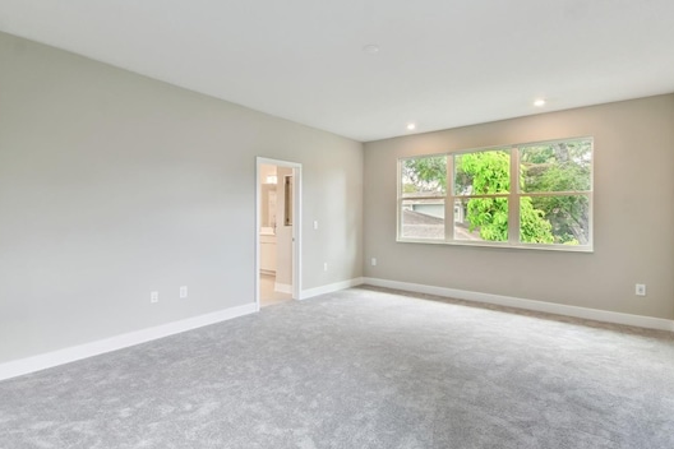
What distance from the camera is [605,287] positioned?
4.66m

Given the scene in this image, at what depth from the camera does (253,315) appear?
462 cm

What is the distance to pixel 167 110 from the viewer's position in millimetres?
3815

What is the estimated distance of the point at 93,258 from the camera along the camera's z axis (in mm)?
3269

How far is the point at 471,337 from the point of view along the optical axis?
3909mm

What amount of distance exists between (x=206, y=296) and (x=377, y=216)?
359cm

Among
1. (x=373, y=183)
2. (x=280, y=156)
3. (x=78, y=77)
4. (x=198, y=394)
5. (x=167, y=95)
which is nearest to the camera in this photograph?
(x=198, y=394)

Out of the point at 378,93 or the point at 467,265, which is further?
the point at 467,265

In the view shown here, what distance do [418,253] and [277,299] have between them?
2.51 meters

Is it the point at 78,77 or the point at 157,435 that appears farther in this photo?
the point at 78,77

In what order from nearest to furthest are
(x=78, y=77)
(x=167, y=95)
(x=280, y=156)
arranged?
1. (x=78, y=77)
2. (x=167, y=95)
3. (x=280, y=156)

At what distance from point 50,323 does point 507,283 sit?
5463mm

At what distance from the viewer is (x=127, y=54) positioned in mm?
3089

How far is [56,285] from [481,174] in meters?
5.50

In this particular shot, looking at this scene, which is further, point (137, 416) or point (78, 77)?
point (78, 77)

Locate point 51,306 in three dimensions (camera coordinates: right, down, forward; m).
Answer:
(-2.46, 0.70, 3.01)

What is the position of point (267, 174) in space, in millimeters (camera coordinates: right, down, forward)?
(-1570, -1141, 7898)

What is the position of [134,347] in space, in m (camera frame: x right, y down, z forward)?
(-1.99, 1.20, 3.47)

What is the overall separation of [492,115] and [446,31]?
9.05 feet

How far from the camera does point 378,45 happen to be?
2944mm

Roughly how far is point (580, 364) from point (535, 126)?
3.24 meters

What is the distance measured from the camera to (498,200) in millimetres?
5492

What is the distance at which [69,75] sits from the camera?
10.0ft
